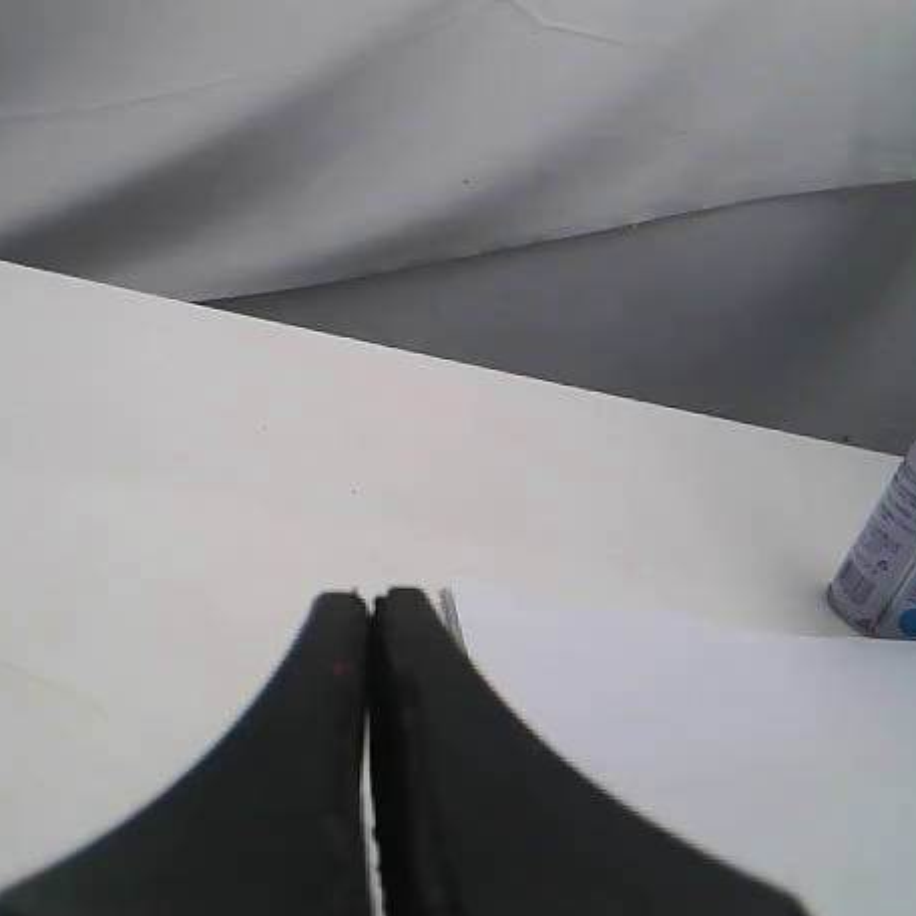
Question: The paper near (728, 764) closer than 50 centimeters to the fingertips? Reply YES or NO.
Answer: YES

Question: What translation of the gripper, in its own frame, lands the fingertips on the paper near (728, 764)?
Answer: 15.1 centimeters to the right, 20.2 centimeters down and 24.1 centimeters forward

